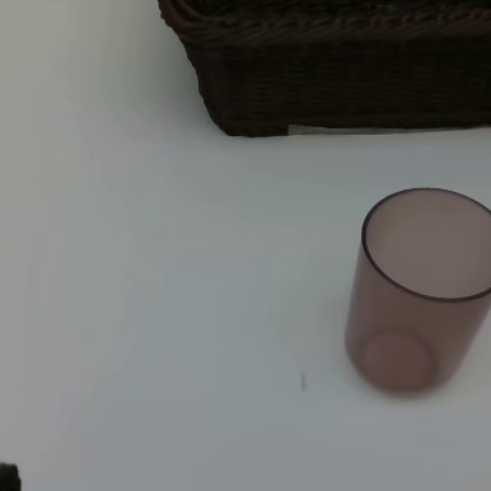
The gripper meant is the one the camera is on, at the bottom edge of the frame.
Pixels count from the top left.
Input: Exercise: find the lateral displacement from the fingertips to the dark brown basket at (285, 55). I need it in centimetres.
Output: 1.9 centimetres to the right
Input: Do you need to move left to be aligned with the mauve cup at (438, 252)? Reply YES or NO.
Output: NO
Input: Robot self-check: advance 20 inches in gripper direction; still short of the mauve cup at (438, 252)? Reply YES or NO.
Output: NO
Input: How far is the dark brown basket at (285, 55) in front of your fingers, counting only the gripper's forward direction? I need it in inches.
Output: 15.1 inches
